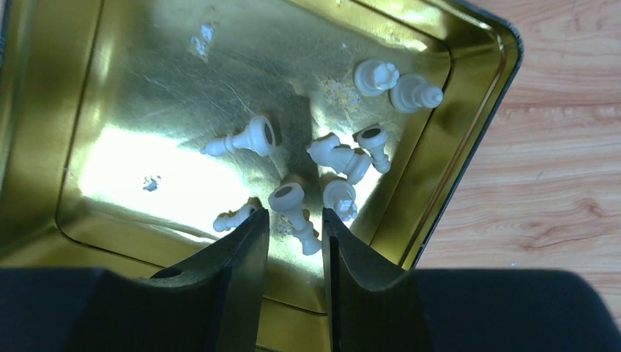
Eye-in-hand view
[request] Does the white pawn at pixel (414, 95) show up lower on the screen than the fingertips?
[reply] nope
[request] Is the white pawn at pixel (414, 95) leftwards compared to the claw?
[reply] nope
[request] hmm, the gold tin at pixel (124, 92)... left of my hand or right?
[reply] left
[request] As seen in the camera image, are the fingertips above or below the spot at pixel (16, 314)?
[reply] above
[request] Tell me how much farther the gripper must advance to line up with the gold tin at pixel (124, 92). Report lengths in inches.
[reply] 2.0 in
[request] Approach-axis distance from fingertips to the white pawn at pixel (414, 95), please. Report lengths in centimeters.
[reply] 3.8 cm
